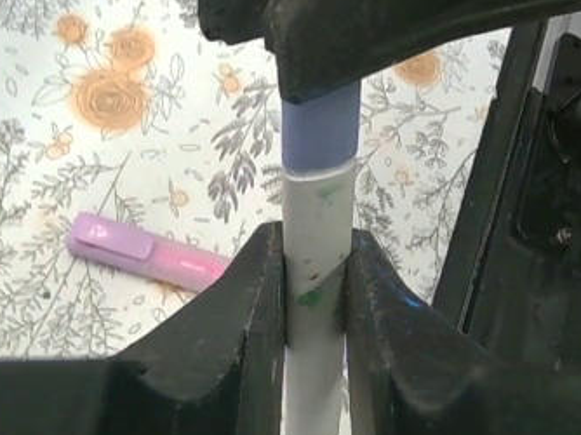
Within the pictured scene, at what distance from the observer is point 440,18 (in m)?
0.097

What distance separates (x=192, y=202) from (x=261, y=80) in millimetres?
101

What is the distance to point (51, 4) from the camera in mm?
435

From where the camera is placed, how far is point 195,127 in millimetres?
430

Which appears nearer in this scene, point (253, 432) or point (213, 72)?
point (253, 432)

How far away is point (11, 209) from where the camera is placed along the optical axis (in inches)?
15.09

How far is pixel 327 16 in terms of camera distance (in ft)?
0.275

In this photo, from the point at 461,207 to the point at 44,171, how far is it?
0.266 metres

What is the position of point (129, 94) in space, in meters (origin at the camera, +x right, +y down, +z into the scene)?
(-0.100, -0.077, 0.427)

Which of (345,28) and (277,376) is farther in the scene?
(277,376)

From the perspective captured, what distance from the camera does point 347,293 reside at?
12.4 cm

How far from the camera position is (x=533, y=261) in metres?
0.459

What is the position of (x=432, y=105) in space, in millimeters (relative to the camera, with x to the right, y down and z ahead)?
(103, -81, 485)

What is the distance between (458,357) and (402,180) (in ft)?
1.259

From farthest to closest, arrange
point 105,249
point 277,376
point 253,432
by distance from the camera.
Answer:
point 105,249, point 277,376, point 253,432

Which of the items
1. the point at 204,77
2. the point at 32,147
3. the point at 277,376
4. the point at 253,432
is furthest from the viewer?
the point at 204,77

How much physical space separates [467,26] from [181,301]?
1.021 feet

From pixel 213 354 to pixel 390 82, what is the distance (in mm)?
425

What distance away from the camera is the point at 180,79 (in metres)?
0.440

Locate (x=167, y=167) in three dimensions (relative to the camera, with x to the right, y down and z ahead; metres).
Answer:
(-0.074, -0.030, 0.415)

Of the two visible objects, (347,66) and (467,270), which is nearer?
(347,66)

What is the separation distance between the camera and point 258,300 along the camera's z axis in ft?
0.329

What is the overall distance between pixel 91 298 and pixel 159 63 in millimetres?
158
